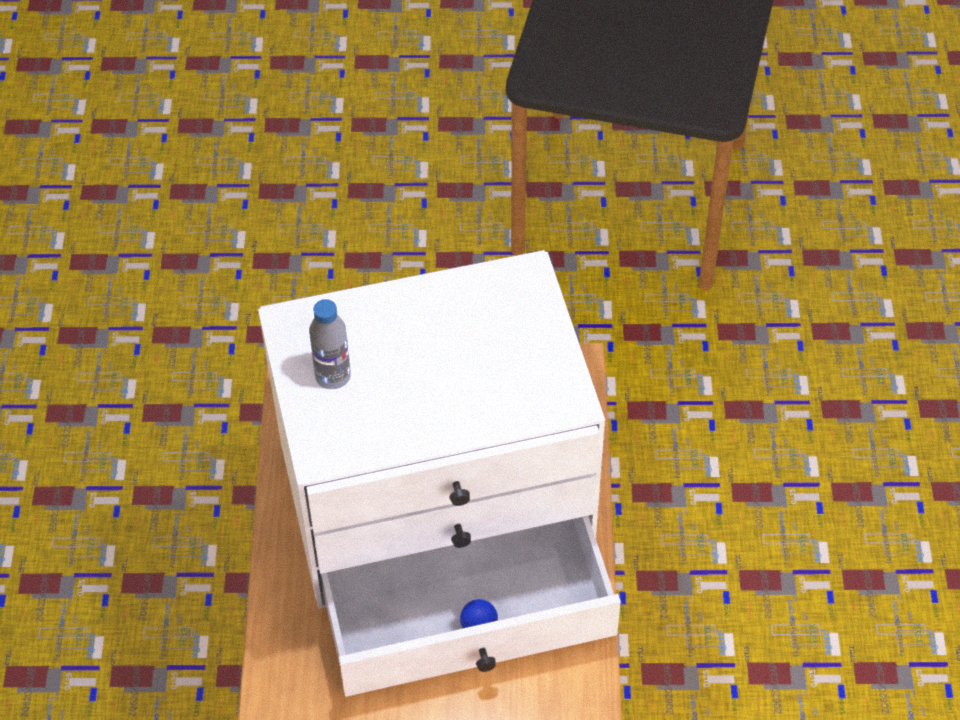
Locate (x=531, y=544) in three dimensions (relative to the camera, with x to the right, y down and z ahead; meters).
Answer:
(0.073, 0.263, 2.770)

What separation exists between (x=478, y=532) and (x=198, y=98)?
1.80 meters

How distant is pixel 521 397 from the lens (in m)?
2.53

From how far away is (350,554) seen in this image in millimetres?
2604

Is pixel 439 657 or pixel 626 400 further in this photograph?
pixel 626 400

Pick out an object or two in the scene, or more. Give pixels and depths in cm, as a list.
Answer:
- bottle [329, 346]: 246.7 cm

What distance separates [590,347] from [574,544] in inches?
14.02

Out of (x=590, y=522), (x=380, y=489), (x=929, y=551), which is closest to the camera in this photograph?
(x=380, y=489)

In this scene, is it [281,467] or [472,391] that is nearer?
[472,391]

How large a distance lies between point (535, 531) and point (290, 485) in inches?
14.44

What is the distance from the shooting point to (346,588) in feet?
8.96

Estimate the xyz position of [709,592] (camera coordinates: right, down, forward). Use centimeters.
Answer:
(40.5, 41.0, 343.0)

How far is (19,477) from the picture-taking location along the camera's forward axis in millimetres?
3584

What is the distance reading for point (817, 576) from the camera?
3447 mm

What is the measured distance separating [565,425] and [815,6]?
81.57 inches

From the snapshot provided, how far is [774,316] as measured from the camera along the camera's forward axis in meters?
3.78

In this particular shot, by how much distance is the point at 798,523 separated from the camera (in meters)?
3.51

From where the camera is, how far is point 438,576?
8.994ft
